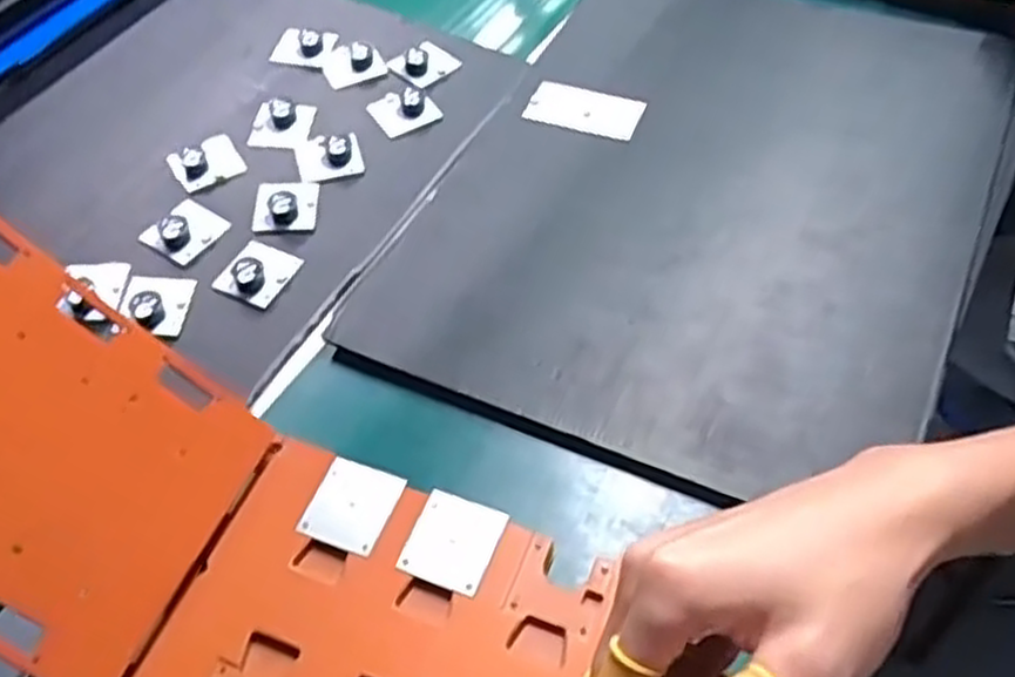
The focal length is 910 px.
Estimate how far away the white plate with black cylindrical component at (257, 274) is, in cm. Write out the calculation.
Edges: (212, 286), (303, 261)
Physical span ≈ 6.6 cm
Span in pixels = √((303 - 212)² + (286 - 261)²) = 94 px
Distance from the camera = focal length · physical span / span in pixels = 910 · 6.6 / 94 = 63.9 cm
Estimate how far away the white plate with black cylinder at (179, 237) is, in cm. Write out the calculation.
Edges: (138, 237), (230, 224)
Physical span ≈ 6.8 cm
Span in pixels = √((230 - 138)² + (237 - 224)²) = 93 px
Distance from the camera = focal length · physical span / span in pixels = 910 · 6.8 / 93 = 66.5 cm
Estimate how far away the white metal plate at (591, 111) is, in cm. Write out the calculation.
Edges: (529, 98), (639, 122)
Physical span ≈ 9.1 cm
Span in pixels = √((639 - 529)² + (122 - 98)²) = 113 px
Distance from the camera = focal length · physical span / span in pixels = 910 · 9.1 / 113 = 73.3 cm
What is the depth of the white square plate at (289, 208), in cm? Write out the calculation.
Edges: (254, 208), (317, 208)
Physical span ≈ 4.7 cm
Span in pixels = 317 - 254 = 63 px
Distance from the camera = focal length · physical span / span in pixels = 910 · 4.7 / 63 = 67.9 cm
